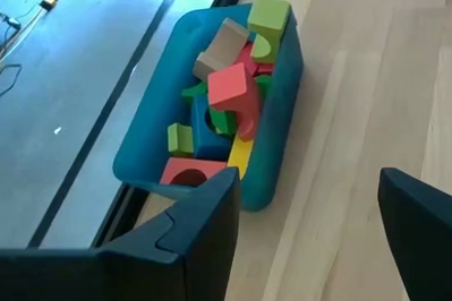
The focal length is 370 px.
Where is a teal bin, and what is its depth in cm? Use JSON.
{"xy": [142, 157], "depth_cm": 32.2}
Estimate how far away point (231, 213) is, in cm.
9.0
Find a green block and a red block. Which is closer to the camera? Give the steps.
Green block: pixel (179, 131), depth ≈ 34.3 cm
Red block: pixel (232, 85), depth ≈ 26.3 cm
Depths: 26.3 < 34.3
Closer to the camera: red block
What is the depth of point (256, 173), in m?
0.27
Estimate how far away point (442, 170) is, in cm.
27.1
